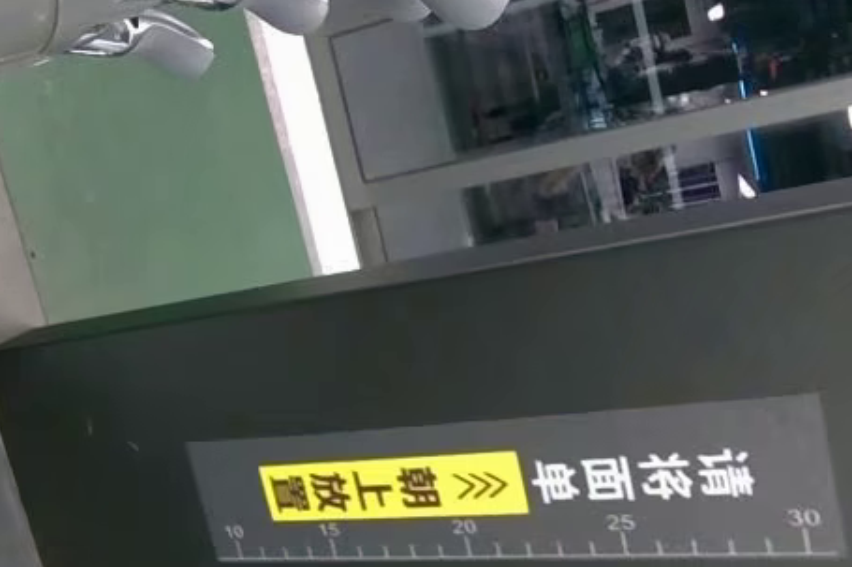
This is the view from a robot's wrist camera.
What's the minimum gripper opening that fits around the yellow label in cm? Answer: 2.1 centimetres
